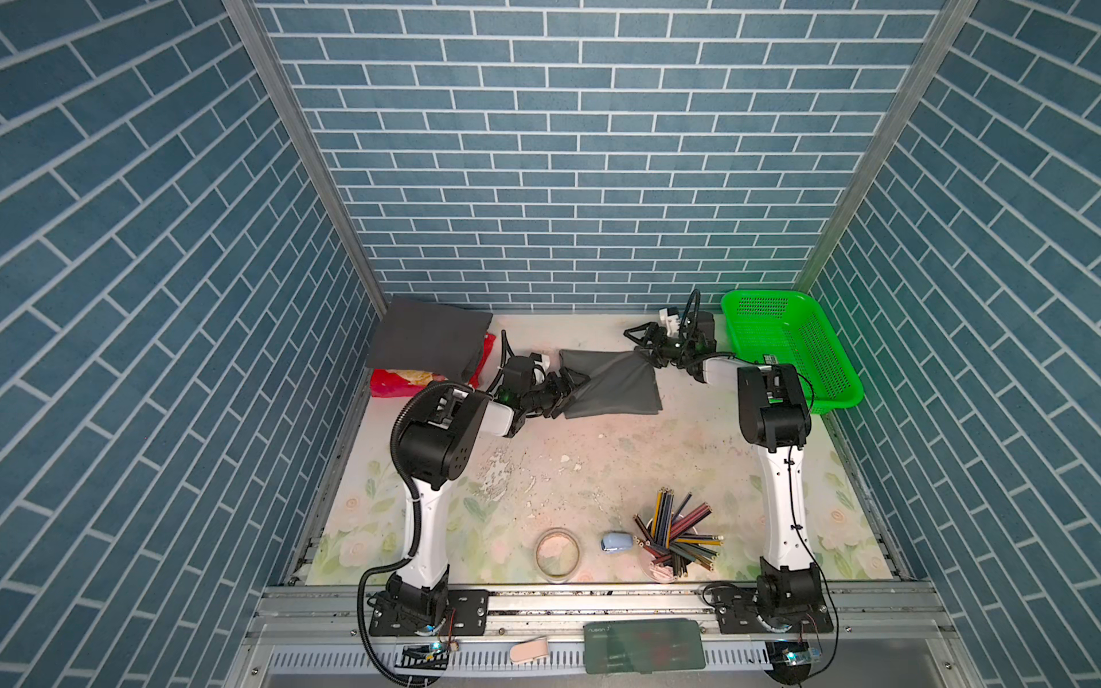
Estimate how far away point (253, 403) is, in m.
0.746
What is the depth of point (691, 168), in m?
0.937
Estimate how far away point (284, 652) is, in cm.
71.6
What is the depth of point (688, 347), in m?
0.954
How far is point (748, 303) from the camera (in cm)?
117.9
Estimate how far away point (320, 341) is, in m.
0.950
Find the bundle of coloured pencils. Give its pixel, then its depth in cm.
(669, 535), 76.0 cm
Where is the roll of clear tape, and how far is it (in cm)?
(558, 555), 81.7 cm
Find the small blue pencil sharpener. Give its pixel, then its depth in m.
(610, 543), 0.793 m
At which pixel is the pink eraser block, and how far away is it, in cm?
(535, 648), 70.1 cm
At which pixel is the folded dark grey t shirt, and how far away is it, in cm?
(417, 334), 100.6 cm
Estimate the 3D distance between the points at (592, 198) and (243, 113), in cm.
67.0
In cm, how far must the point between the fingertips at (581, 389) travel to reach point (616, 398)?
9.2
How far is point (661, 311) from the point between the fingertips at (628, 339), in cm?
11.1
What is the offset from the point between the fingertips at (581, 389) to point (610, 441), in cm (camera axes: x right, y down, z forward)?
6.8, 11.8, -3.4
